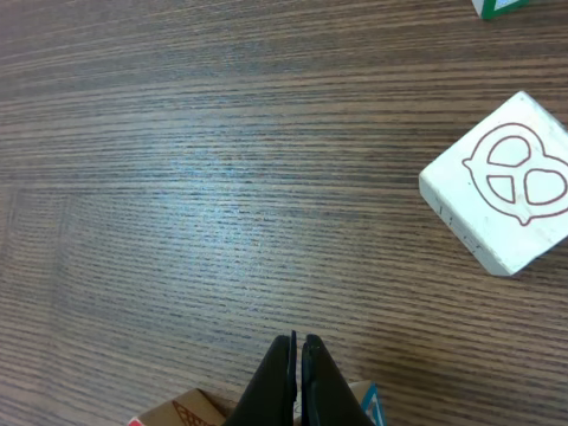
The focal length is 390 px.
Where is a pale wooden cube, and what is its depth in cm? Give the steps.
Pixel: (518, 184)
Opposite edges: (474, 127), (563, 238)
Apparent span = sqrt((563 - 474)**2 + (238 - 127)**2) = 142 px
Actual span ~ 3.0 cm
Distance = focal length * actual span / apparent span = 390 * 3.0 / 142 = 8.2 cm
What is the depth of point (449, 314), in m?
0.113
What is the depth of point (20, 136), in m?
0.188
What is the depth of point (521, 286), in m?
0.107
